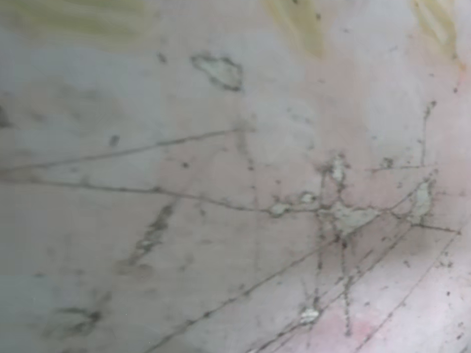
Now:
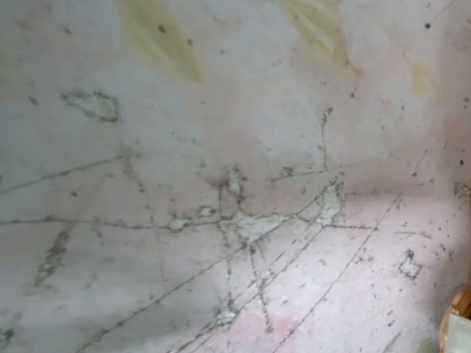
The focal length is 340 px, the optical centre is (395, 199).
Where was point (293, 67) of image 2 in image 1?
[407, 55]
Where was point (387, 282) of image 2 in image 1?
[461, 291]
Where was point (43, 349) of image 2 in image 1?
[126, 338]
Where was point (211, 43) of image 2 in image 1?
[337, 20]
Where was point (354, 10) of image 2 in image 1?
[467, 4]
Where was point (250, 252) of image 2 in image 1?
[342, 246]
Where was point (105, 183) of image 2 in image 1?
[216, 156]
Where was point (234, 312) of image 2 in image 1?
[318, 312]
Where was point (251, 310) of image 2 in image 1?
[334, 310]
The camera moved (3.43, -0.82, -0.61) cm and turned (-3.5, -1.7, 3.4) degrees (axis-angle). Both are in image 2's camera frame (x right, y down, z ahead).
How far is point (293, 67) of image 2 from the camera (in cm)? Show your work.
Same point in image 1: (407, 55)
Lens distortion: small, but non-square pixels can throw off triangulation
Estimated depth ≈ 10.2 cm
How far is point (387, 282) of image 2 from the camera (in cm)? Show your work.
Same point in image 1: (461, 291)
Lens distortion: small, but non-square pixels can throw off triangulation
Estimated depth ≈ 13.7 cm
